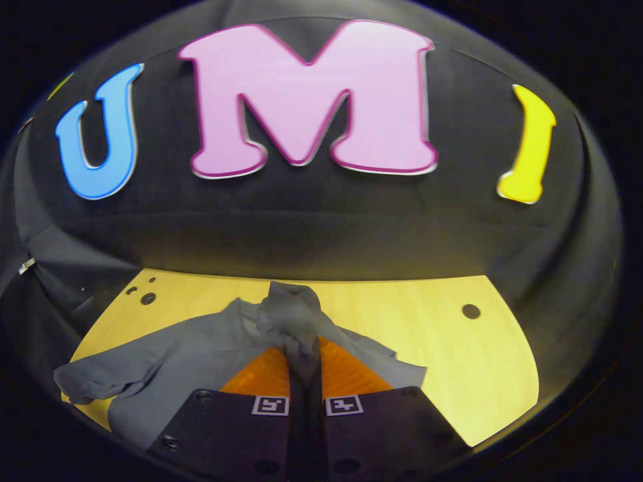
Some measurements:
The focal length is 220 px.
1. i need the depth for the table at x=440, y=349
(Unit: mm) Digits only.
329
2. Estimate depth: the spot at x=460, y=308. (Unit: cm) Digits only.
42.0
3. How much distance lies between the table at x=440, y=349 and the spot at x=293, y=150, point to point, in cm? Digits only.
47.7
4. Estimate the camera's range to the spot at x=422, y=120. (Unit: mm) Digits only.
228
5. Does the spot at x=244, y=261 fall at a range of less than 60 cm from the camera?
yes
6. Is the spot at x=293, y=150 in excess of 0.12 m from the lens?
yes
